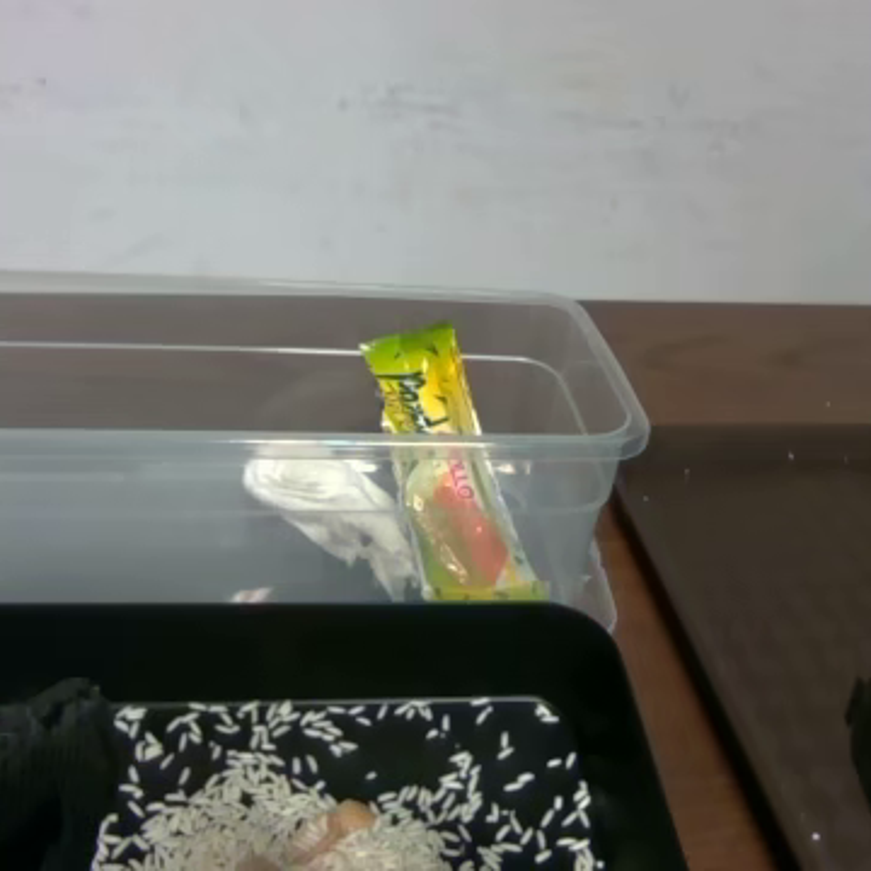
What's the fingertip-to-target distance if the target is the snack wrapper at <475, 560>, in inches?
About 7.7 inches
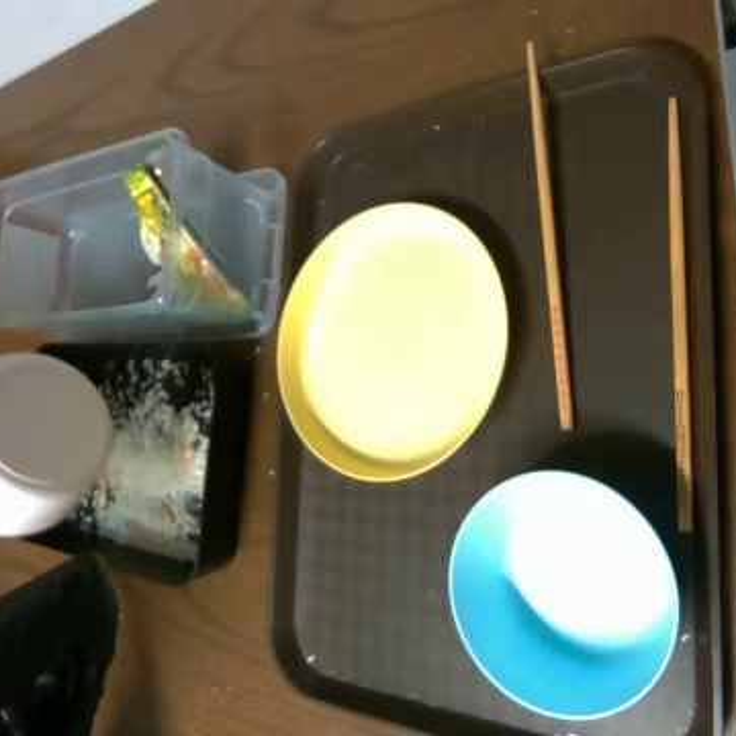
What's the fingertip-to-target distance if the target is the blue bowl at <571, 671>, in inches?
About 11.7 inches
